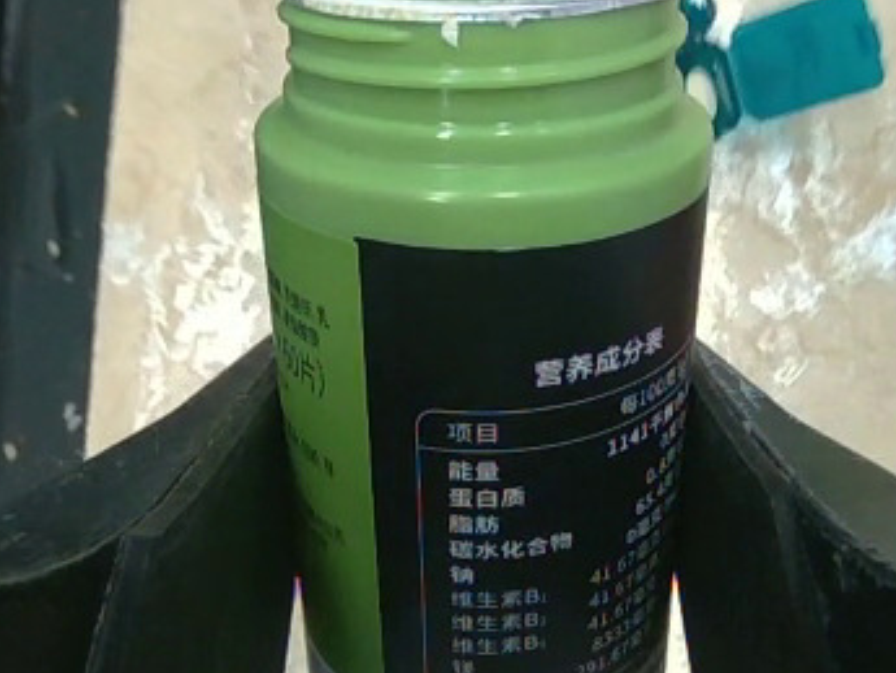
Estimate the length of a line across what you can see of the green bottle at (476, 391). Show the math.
Physical size ≈ 4.4 cm
Edge pixels: (281, 391), (686, 391)
Size in pixels = 686 - 281 = 405 px
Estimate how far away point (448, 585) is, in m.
0.107
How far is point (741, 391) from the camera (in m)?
0.119
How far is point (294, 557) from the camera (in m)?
0.127
